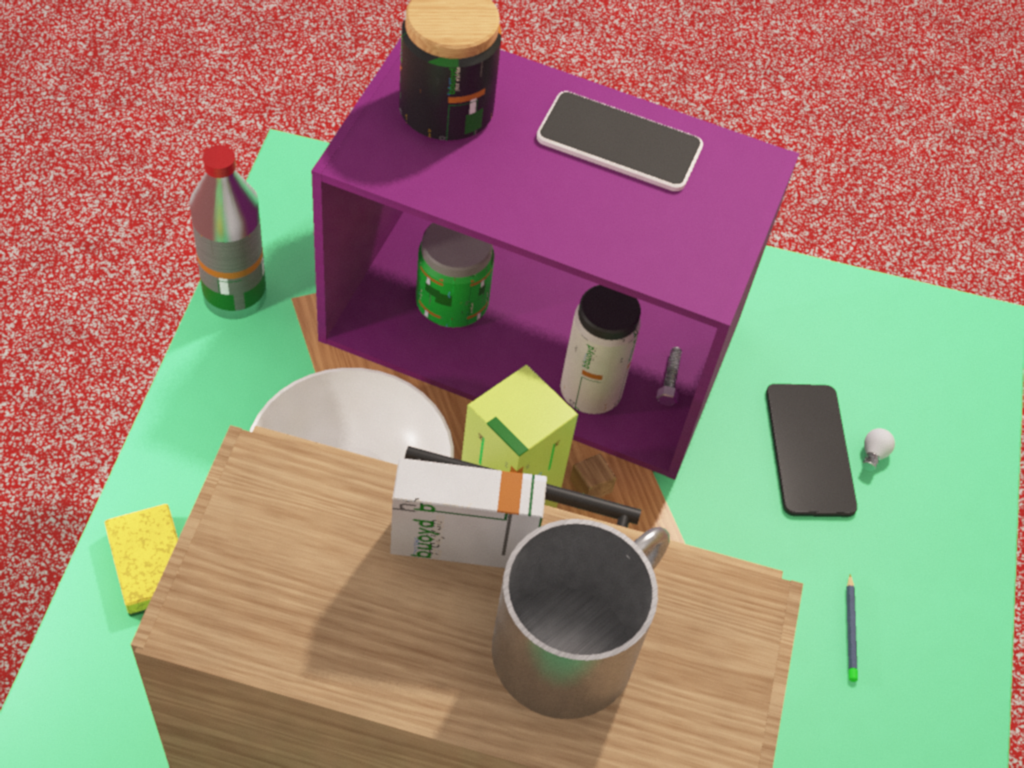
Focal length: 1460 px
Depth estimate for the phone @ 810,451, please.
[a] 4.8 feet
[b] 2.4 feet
a
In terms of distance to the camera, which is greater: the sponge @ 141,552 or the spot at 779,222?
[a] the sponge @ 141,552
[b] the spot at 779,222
b
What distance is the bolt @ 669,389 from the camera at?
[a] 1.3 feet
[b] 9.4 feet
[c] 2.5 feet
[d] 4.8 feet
d
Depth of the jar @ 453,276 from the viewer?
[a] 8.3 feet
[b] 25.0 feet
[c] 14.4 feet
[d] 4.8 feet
d
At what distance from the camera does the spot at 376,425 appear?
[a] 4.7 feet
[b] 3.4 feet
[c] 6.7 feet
a
